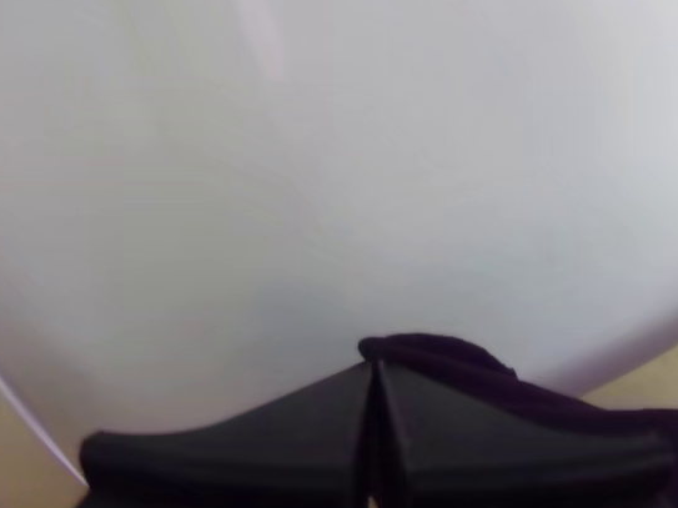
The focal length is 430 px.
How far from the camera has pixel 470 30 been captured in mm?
371

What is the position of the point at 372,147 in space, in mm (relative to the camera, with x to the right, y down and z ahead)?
(32, -104, 413)

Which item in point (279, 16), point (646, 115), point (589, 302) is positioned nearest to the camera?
point (279, 16)

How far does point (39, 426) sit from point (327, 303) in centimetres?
58.9

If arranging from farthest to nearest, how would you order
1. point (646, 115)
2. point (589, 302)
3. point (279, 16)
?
point (589, 302)
point (646, 115)
point (279, 16)

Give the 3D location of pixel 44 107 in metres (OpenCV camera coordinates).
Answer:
(-0.328, -0.161, 0.375)

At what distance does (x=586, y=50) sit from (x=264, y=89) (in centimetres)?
34.7

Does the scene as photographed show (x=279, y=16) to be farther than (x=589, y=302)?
No

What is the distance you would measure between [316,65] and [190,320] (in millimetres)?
312

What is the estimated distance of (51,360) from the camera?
1.663ft

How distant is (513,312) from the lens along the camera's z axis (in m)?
0.50

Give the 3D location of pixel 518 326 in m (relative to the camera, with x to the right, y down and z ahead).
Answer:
(0.227, 0.092, 0.507)

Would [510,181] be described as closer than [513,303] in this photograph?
Yes

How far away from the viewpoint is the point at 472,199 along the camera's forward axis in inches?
17.28

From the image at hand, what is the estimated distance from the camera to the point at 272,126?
401 millimetres

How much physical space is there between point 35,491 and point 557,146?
114.6 centimetres

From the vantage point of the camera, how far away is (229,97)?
387 millimetres

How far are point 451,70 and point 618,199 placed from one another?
269mm

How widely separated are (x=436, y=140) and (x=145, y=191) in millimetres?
304

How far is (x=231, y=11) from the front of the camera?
0.35m

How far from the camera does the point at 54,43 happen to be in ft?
1.14

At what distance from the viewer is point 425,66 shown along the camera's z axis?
38.4cm
